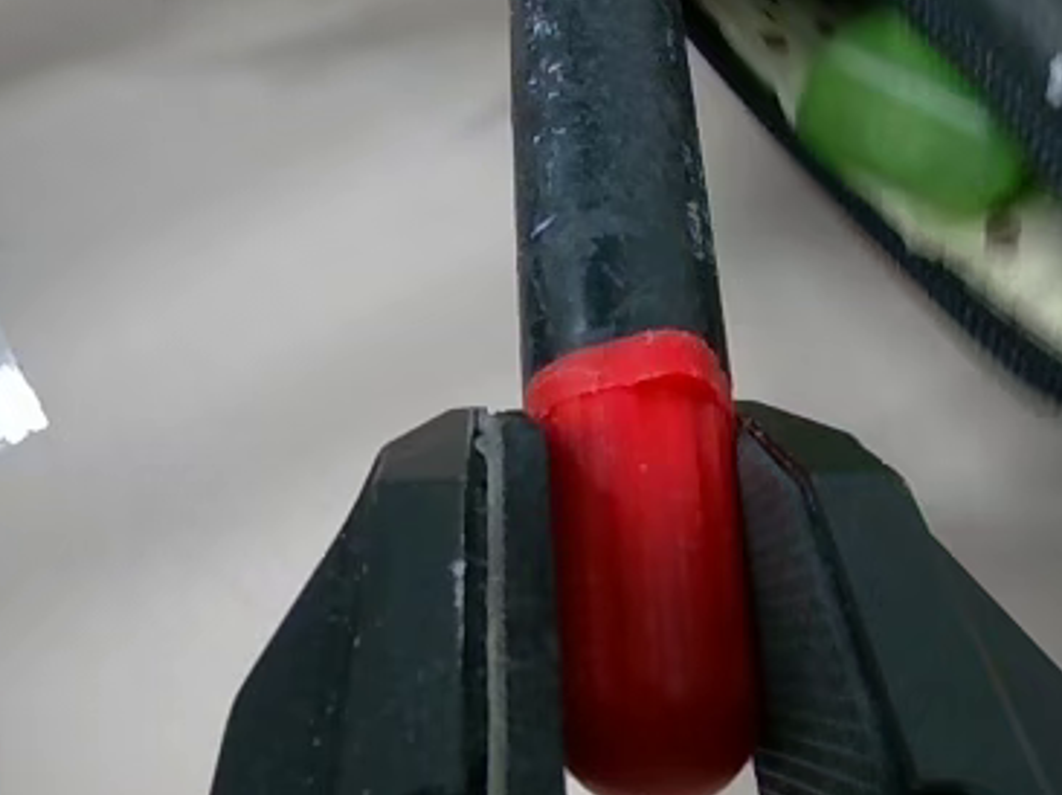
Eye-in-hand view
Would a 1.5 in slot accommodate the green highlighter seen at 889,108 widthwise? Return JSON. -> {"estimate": true}
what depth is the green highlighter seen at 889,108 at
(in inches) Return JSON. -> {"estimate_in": 5.1}
